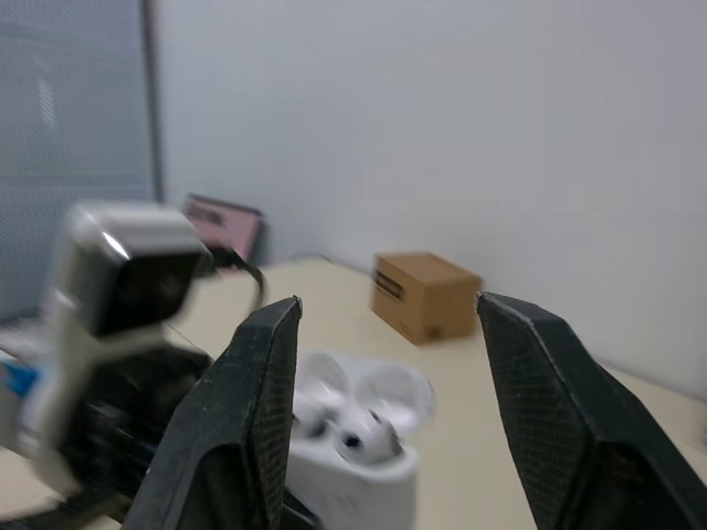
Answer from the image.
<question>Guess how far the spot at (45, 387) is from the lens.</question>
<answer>17.0 centimetres</answer>
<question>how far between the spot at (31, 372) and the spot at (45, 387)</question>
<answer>2.0 centimetres</answer>
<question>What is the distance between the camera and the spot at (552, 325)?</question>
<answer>7.5 centimetres</answer>
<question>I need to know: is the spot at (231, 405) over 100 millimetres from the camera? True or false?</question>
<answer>false</answer>
